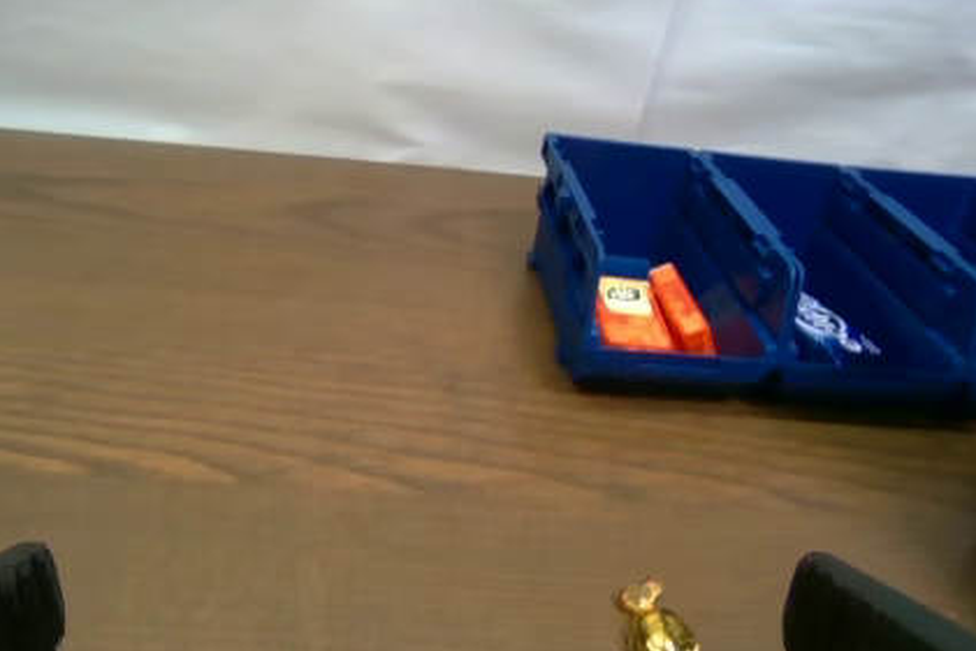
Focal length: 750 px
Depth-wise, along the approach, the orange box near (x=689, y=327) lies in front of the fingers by 0.295 m.
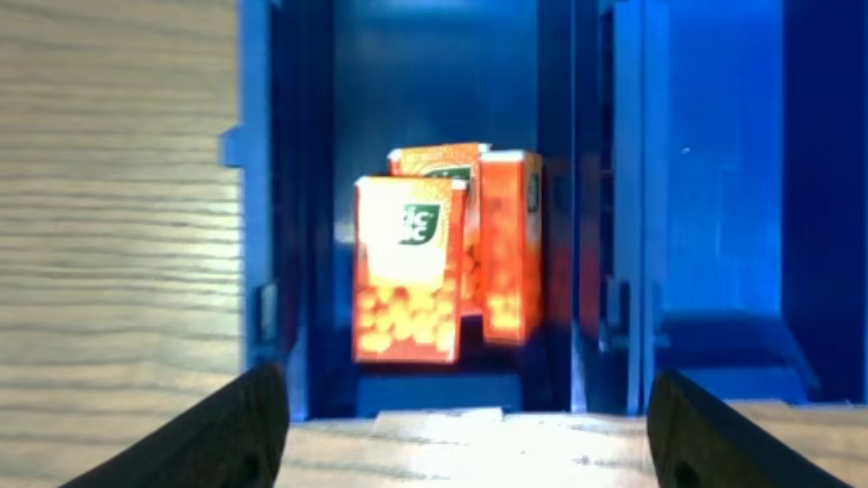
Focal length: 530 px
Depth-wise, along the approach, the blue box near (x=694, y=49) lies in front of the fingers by 0.154 m.
